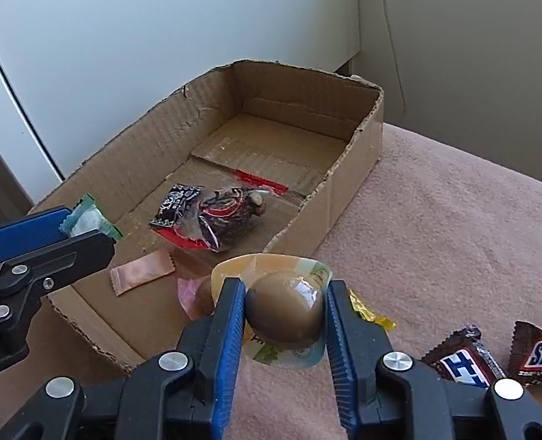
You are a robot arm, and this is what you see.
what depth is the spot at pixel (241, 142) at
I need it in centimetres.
33.9 centimetres.
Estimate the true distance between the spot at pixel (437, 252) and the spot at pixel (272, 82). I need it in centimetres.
Just about 21.1 centimetres.
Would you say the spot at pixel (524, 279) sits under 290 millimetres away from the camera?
Yes
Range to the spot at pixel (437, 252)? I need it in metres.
Approximately 0.237 metres.
